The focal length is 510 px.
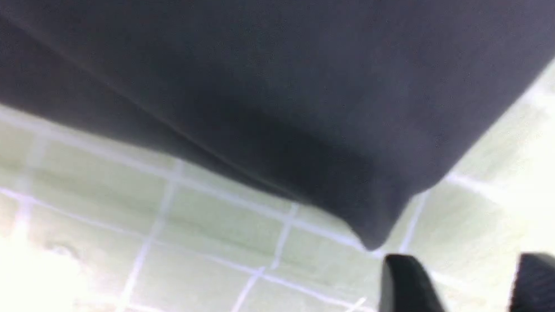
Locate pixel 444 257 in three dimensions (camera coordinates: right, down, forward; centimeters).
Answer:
(7.1, 4.4, 21.6)

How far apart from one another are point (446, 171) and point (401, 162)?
0.02 metres

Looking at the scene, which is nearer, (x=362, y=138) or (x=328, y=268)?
(x=362, y=138)

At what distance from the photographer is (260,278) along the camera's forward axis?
0.714ft

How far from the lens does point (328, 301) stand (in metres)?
0.23

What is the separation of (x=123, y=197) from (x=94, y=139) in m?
0.03

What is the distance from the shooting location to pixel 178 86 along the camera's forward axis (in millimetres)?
170

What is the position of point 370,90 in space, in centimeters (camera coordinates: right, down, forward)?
(3.2, -2.3, 17.4)

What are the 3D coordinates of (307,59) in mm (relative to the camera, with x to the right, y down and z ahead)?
(10, -32, 167)

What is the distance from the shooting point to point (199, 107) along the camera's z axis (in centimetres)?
17.5

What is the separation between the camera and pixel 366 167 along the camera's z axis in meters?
0.19

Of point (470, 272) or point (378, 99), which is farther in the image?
point (470, 272)

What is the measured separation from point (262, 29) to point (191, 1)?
23 mm

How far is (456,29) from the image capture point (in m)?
0.17

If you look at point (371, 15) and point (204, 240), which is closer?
point (371, 15)

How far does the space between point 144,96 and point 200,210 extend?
0.05 m

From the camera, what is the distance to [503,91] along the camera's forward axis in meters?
0.18

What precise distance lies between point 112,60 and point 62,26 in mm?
17

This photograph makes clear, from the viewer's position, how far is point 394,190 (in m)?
0.20

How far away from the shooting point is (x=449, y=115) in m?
0.18
